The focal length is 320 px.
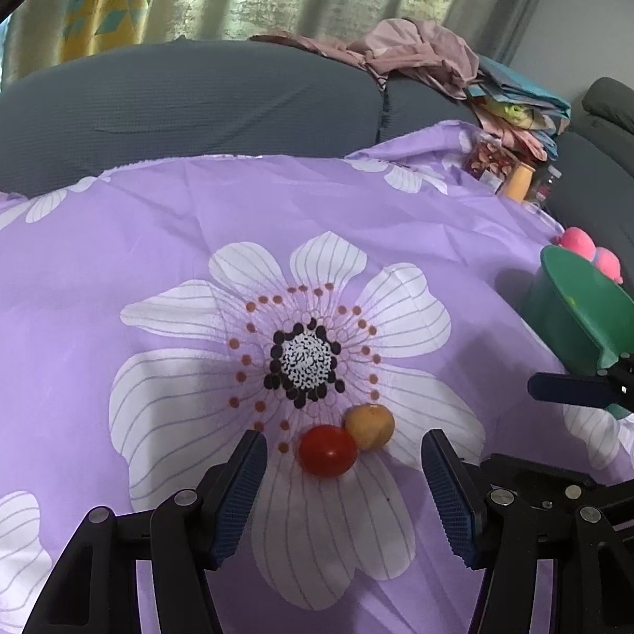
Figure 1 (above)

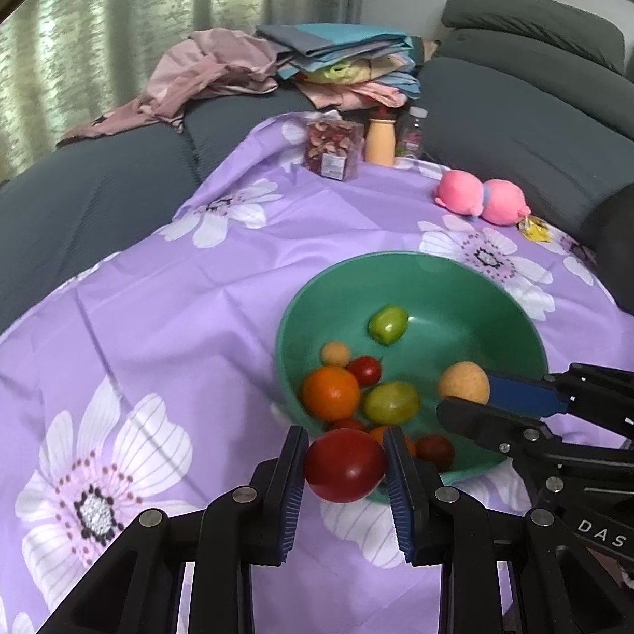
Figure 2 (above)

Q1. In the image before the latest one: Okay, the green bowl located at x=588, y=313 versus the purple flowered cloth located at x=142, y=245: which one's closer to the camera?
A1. purple flowered cloth

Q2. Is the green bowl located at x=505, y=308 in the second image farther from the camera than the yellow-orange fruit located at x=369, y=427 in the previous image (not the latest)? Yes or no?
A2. Yes.

